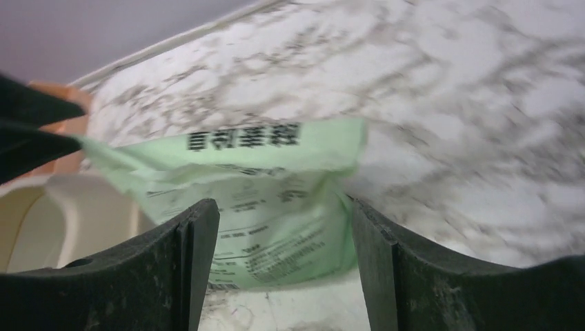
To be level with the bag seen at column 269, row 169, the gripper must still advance 6.8 cm.
